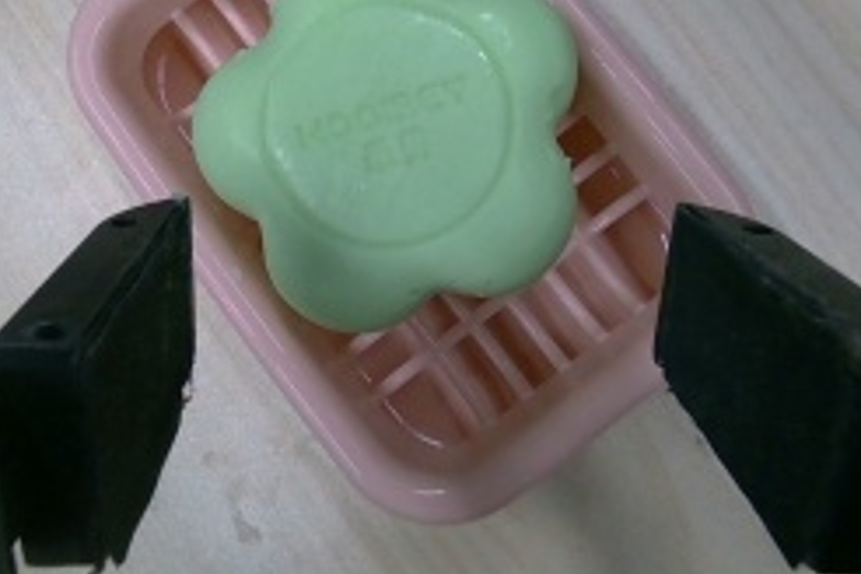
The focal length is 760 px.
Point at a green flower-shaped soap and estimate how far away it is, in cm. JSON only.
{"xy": [376, 120], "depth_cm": 11.8}
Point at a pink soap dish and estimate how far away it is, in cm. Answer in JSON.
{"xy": [449, 404], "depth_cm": 14.8}
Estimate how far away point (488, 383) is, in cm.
14.9
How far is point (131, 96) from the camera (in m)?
0.15
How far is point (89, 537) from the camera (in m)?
0.07
